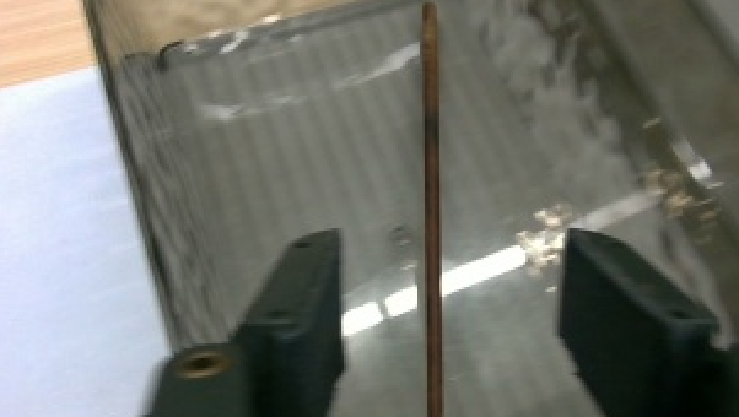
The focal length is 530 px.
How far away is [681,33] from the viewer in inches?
7.21

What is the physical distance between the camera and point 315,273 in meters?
0.088

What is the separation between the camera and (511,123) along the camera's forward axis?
0.792ft

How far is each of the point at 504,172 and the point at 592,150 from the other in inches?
1.71

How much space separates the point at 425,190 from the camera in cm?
22.9

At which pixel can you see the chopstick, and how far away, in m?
(430, 244), 0.219 m

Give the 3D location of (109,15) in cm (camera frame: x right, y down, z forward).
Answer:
(-8.9, -6.6, 19.2)

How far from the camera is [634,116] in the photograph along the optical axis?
16.9 centimetres

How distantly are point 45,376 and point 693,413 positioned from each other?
212mm

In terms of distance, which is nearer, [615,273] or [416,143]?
[615,273]

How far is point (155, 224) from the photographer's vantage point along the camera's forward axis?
0.150 m

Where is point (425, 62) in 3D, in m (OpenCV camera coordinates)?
(0.027, -0.069, 0.255)

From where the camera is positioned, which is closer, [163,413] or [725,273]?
[163,413]

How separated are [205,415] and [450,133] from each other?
197mm

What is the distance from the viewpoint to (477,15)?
0.258 m

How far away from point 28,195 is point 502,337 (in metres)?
0.202

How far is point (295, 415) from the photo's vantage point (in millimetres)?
73

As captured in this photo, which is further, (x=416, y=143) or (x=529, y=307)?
(x=416, y=143)
